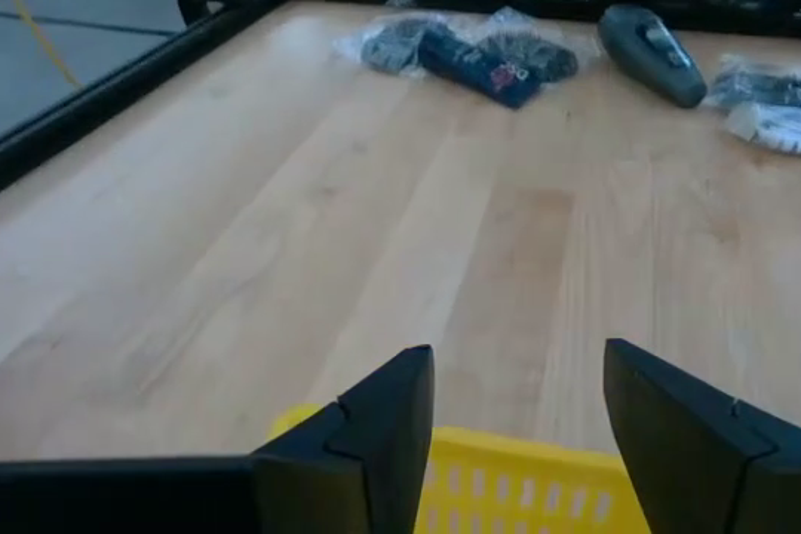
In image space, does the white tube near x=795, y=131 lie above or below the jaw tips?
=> Above
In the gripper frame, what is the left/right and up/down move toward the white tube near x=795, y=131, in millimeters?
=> 202 millimeters to the right; 36 millimeters up
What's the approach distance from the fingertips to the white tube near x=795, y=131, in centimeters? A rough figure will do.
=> About 23 centimeters
